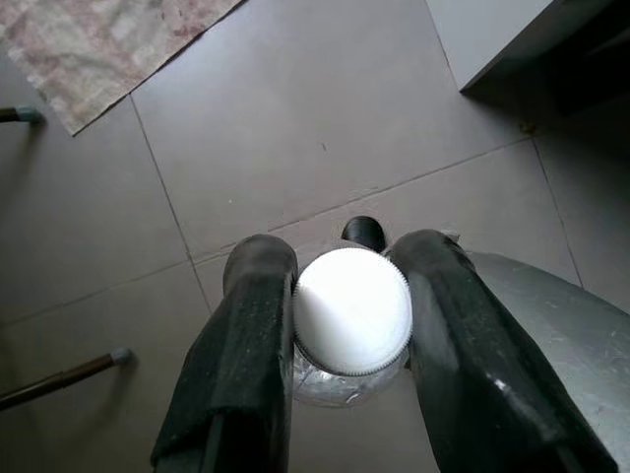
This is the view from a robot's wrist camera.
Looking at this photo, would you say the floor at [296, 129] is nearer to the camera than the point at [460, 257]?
no
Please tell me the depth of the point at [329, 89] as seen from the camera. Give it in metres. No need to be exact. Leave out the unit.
0.63
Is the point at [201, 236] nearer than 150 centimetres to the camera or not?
yes
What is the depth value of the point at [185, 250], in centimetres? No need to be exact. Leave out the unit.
68
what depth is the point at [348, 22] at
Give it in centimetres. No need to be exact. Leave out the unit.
62
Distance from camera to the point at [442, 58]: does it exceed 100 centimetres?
no
